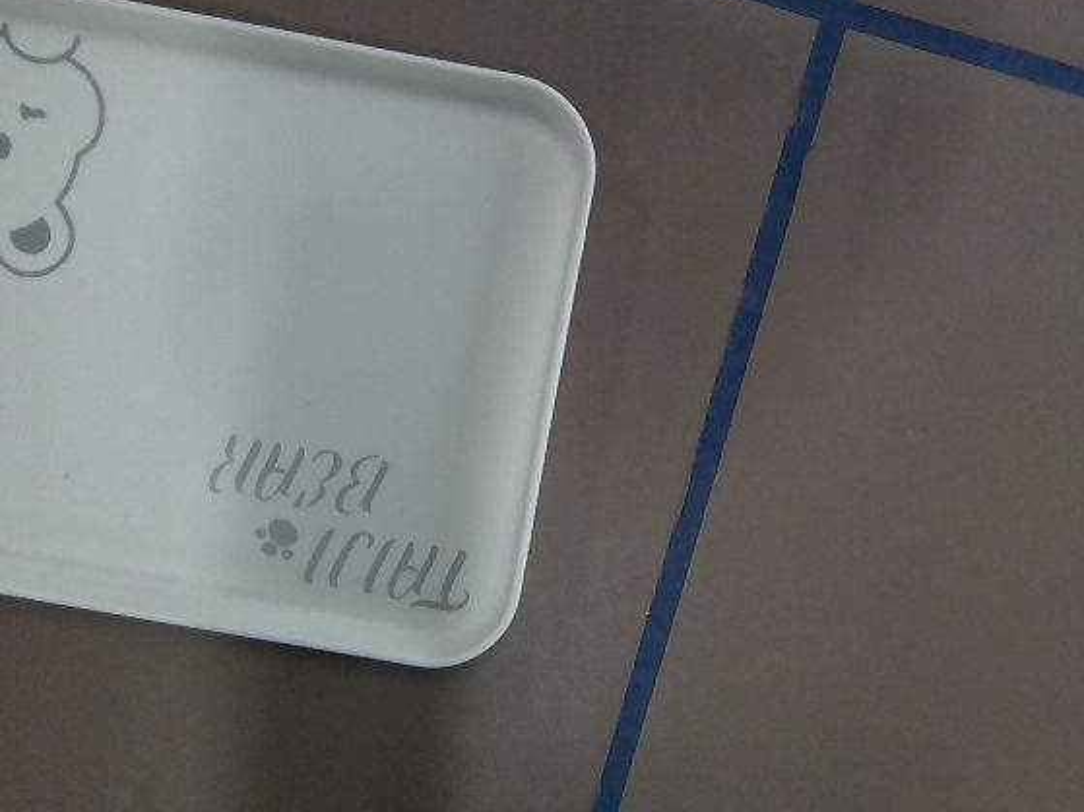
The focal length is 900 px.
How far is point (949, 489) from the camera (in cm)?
35.2
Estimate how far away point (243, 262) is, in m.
0.336
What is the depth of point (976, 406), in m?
0.350
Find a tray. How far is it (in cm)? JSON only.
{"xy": [291, 250], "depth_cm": 33.6}
